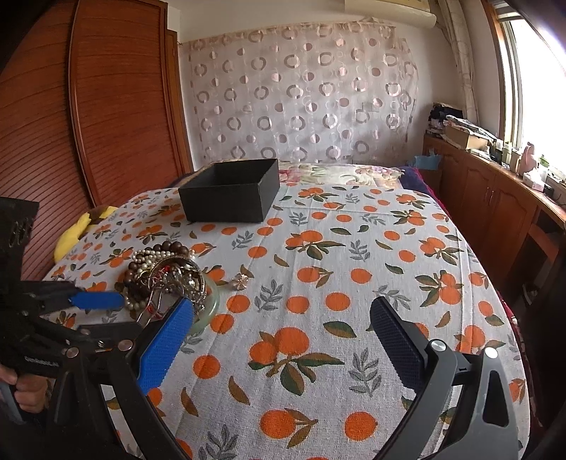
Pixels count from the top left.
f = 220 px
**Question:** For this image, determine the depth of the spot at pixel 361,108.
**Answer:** Maybe 167.1cm.

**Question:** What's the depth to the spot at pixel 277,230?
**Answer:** Approximately 28.0cm.

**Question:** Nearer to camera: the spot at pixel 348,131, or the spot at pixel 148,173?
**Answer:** The spot at pixel 148,173 is closer to the camera.

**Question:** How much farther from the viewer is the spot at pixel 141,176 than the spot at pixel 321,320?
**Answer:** Something like 83.0cm.

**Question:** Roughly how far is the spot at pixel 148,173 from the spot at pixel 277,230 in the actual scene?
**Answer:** Best guess: 114.2cm.

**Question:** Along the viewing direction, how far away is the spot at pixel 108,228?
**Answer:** Looks like 34.0cm.

